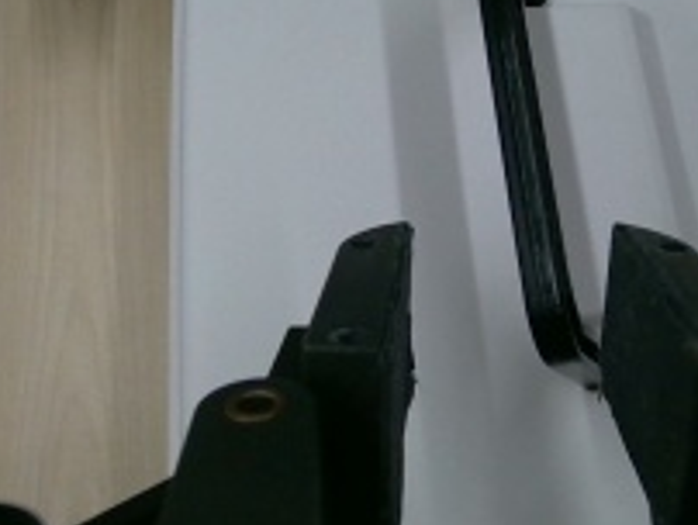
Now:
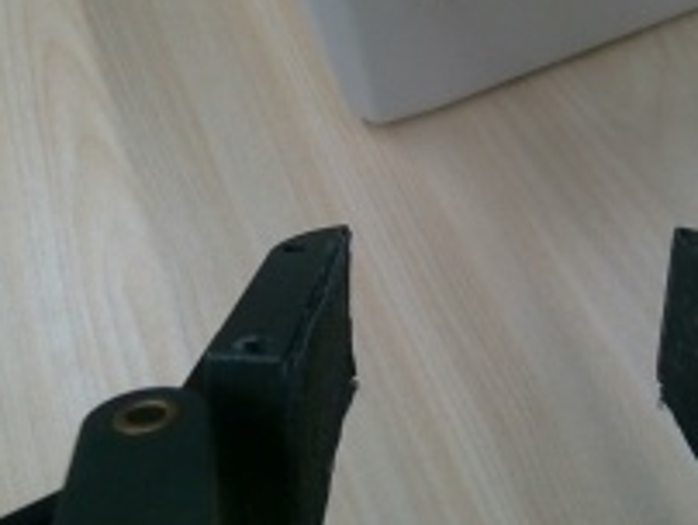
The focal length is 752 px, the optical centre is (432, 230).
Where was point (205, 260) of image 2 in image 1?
out of view
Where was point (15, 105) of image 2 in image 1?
[33, 448]
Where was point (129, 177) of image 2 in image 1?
out of view
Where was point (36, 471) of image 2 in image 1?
out of view
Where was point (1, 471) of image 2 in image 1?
out of view
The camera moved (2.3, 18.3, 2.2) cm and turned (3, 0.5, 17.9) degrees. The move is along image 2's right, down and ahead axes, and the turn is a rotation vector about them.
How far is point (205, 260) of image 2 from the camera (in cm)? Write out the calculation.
Match in image 1: out of view, so can't triangulate
Depth by eye: about 23.1 cm
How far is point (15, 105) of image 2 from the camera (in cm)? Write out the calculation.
Match in image 1: (33, 448)
Lens distortion: small
Corrected for the turn = (33, 448) rotated by (-3, -0.5, -17.9) degrees = (111, 609)
Shift in y = 609 - 105 = 504 px
Pixels from centre = 609 - 230 = 379 px
Depth = (focal length * move down - pixels from centre * move ahead) / shift = (752 * 18.3 - 379 * 2.2) / 504 = (13761.6 - 833.8) / 504 = 12927.8 / 504 = 25.7 cm
